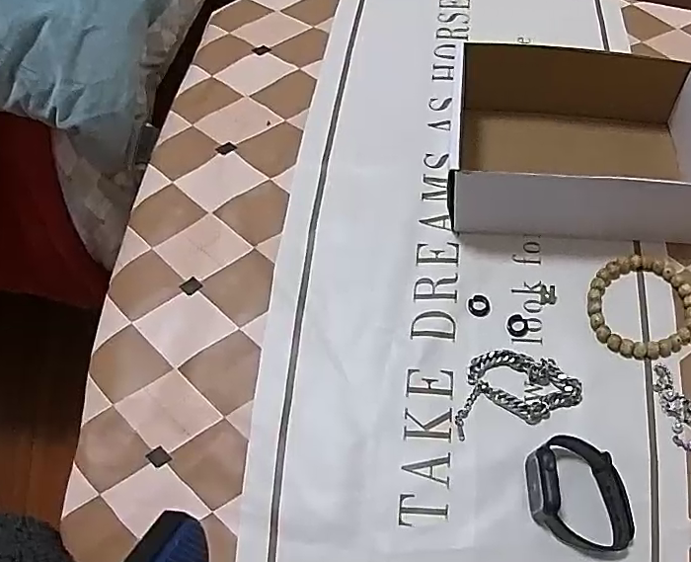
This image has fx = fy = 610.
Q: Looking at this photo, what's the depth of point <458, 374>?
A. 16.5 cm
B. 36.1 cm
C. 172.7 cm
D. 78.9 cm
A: B
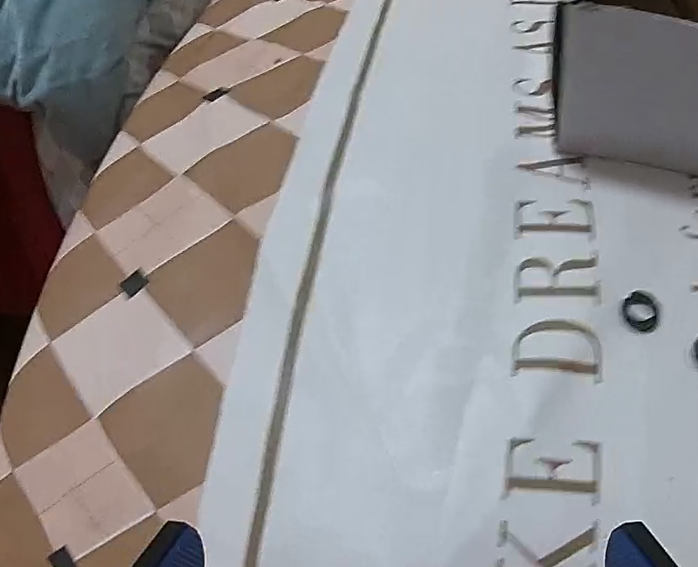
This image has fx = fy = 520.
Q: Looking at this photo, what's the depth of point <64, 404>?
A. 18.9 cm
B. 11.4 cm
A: A
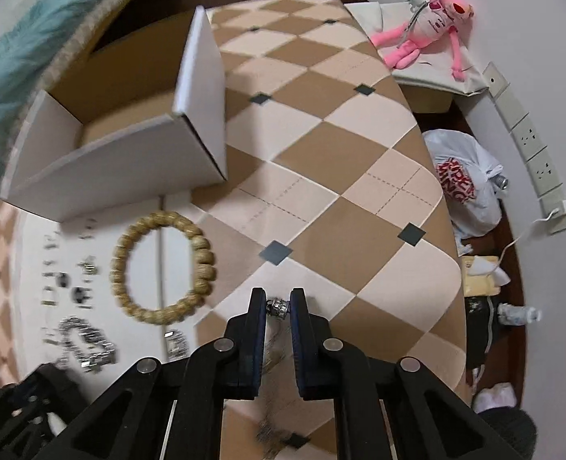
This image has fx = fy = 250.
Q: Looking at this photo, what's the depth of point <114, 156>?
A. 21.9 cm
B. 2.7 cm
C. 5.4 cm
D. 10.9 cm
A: D
